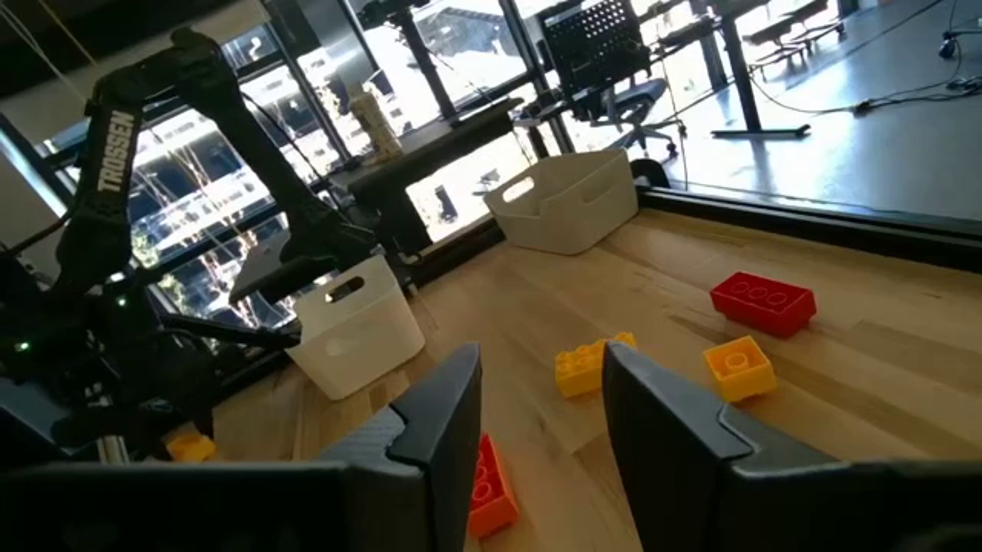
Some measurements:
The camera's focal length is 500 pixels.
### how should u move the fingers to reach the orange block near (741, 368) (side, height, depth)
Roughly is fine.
14 cm to the right, 10 cm down, 17 cm forward

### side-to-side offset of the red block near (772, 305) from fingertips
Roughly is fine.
17 cm to the right

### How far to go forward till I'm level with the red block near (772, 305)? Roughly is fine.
About 22 cm

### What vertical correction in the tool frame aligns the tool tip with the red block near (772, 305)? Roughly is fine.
8 cm down

